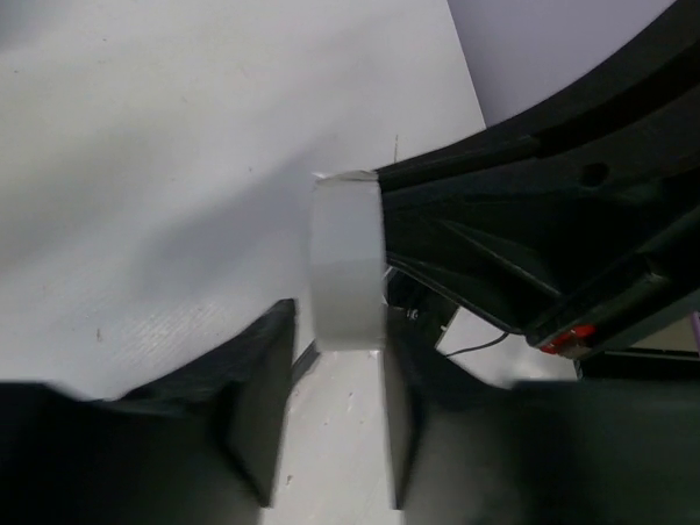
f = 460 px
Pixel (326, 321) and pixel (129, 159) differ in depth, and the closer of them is pixel (326, 321).
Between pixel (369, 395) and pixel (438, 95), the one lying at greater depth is pixel (438, 95).
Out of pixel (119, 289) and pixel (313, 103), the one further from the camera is pixel (313, 103).
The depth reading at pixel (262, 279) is 325 mm.
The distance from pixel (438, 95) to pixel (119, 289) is 423 mm.
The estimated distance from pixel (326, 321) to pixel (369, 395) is 299 mm.
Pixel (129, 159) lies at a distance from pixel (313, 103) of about 166 mm.
